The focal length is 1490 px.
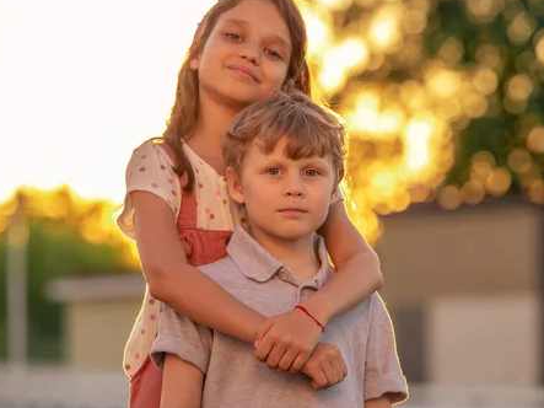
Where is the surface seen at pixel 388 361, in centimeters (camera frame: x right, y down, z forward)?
(27, 36, 342)

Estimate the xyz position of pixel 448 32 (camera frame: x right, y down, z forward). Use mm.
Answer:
(4041, -3915, 34045)

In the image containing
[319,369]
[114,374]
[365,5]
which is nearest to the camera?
[319,369]

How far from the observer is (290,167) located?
3296 millimetres

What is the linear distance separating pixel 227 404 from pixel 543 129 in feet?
106

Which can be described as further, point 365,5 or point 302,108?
point 365,5

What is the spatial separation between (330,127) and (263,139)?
0.16 m

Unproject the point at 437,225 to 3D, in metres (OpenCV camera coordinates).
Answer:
(3.21, 0.42, 28.84)

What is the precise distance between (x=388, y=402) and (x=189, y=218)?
644 mm

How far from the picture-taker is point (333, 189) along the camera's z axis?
340 cm

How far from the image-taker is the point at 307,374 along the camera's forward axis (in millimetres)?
3168

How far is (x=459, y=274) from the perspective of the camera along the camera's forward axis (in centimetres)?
2845

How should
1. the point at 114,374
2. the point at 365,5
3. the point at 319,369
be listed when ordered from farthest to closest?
the point at 365,5 > the point at 114,374 > the point at 319,369

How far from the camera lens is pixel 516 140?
3494 centimetres

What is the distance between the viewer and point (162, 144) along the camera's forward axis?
3667 mm

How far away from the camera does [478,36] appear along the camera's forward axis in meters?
33.8

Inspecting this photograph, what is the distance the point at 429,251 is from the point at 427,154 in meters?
7.86

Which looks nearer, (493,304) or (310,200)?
(310,200)

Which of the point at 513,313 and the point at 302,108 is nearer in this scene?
the point at 302,108

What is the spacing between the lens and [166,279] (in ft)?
10.8

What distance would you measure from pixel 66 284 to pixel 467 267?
12.7 m

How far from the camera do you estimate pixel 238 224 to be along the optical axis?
351cm

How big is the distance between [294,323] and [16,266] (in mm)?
71358
